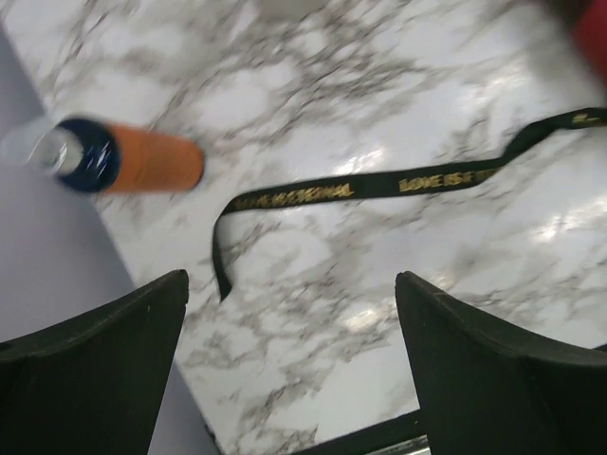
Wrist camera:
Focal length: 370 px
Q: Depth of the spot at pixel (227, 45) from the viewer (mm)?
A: Roughly 360 mm from the viewpoint.
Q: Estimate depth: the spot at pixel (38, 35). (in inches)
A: The camera is 15.9 in from the spot at pixel (38, 35).
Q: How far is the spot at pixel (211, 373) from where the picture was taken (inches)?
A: About 16.0 in.
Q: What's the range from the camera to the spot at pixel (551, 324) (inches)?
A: That's 12.8 in.
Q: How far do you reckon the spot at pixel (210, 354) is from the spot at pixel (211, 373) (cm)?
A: Approximately 2.2 cm.
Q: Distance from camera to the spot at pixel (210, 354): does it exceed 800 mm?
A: no
